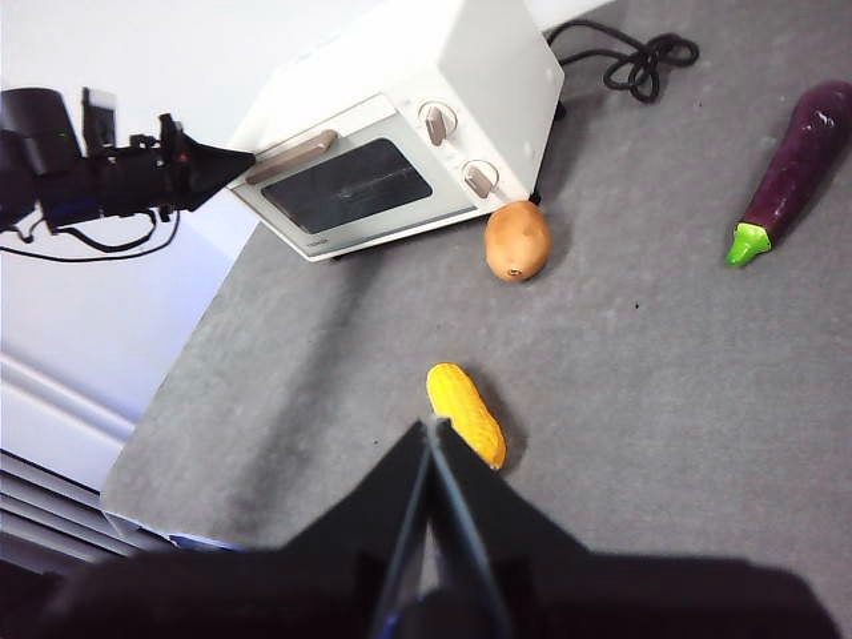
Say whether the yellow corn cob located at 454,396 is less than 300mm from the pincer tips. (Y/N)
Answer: N
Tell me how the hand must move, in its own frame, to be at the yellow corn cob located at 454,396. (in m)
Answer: right 0.016, then down 0.177, then forward 0.340
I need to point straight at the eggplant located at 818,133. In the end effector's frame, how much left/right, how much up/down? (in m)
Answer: right 0.281, then up 0.038
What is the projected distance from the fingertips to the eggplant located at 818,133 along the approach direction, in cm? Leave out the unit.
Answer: 34.5
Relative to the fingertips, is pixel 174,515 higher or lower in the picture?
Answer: lower
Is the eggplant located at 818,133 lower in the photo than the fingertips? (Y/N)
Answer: N
